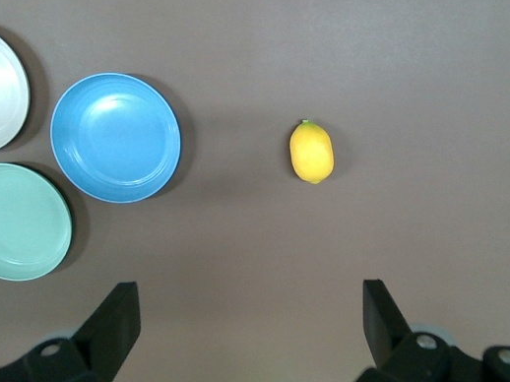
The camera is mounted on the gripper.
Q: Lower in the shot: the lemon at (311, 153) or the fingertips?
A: In the shot, the fingertips appear lower than the lemon at (311, 153).
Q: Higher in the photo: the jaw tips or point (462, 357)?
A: In the photo, the jaw tips appear higher than point (462, 357).
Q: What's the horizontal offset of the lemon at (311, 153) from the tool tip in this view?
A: 0.062 m right, roughly.
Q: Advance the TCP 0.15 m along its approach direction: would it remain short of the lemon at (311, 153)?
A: Yes.
